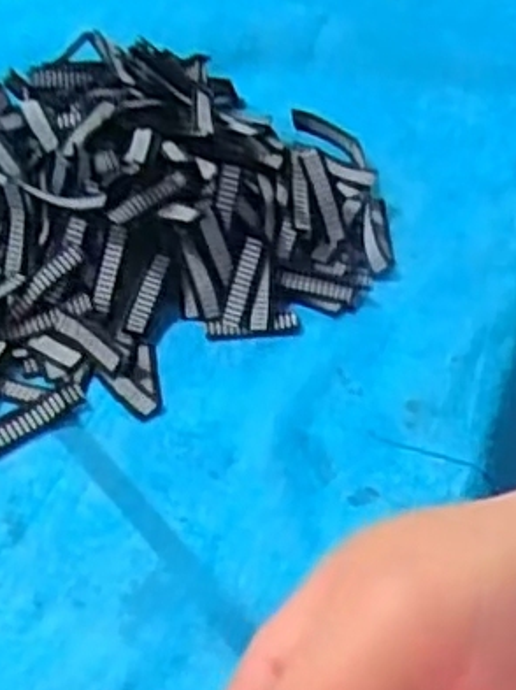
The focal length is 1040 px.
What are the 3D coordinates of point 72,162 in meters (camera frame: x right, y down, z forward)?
(-0.068, -0.067, 0.415)

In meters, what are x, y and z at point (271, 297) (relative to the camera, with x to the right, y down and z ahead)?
(0.006, -0.018, 0.409)

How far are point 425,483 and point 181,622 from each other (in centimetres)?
9.6

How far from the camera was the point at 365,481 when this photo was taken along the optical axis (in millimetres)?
352

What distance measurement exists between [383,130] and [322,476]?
20.0 centimetres

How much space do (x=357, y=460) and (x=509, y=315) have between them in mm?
96

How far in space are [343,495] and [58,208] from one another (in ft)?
0.519

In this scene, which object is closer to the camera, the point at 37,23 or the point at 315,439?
the point at 315,439

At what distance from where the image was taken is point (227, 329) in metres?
0.407

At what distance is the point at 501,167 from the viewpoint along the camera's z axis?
0.471m

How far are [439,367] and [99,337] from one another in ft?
0.410

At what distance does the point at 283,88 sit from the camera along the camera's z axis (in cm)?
51.0

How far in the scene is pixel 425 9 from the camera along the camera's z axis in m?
0.554

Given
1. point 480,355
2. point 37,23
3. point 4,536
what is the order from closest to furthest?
point 4,536 → point 480,355 → point 37,23

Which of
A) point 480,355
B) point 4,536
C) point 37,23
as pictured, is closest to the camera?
point 4,536

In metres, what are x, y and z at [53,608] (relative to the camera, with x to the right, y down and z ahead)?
(-0.063, 0.082, 0.327)

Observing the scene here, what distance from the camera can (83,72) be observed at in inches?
18.14

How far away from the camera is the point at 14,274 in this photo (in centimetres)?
41.2

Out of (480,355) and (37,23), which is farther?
(37,23)

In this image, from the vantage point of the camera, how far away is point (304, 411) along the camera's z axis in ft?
1.224

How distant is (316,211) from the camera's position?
0.424 meters

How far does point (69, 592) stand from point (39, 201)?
158mm
